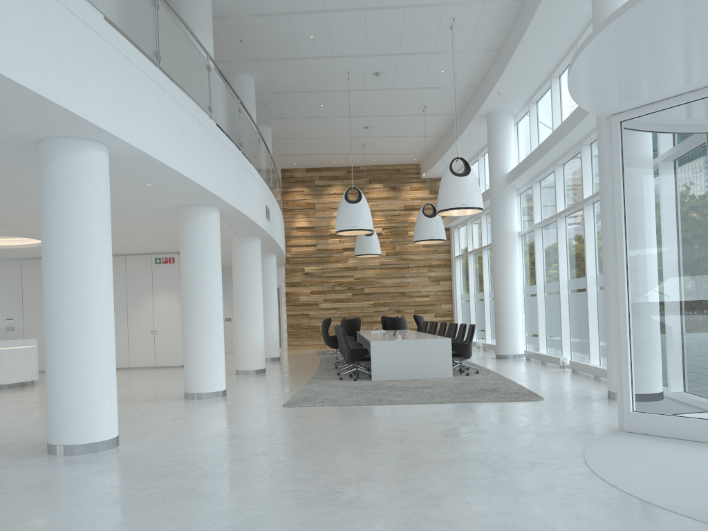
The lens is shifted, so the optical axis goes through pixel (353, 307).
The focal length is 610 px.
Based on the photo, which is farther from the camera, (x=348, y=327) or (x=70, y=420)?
(x=348, y=327)

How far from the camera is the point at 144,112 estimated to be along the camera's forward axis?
263 inches

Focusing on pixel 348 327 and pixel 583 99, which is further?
pixel 348 327

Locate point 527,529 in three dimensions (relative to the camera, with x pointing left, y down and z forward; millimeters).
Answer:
(-986, 1264, 3491)

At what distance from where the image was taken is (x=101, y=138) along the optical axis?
6.09 meters

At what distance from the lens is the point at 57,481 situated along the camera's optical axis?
16.3 feet

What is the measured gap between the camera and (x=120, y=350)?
53.9 ft

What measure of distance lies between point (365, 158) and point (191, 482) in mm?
18143

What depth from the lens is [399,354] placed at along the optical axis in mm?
11304

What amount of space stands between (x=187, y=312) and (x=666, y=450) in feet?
23.3

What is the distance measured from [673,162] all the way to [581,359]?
23.4ft

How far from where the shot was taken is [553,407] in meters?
7.65

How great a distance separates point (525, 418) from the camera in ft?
22.9

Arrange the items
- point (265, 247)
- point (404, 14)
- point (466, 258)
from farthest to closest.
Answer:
1. point (466, 258)
2. point (265, 247)
3. point (404, 14)

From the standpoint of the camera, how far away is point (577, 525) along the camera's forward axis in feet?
11.6

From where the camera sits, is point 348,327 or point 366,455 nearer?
point 366,455

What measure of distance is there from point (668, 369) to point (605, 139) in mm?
3667

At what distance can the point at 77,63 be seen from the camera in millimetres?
5404

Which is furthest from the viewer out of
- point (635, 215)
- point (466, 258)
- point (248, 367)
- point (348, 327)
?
point (466, 258)

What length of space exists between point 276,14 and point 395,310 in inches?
516

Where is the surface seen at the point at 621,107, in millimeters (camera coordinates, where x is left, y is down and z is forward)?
(-2537, -1903, 5821)

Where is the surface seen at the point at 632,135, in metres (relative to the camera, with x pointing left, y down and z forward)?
(-2.69, -1.66, 5.92)

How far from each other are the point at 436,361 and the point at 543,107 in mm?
6787
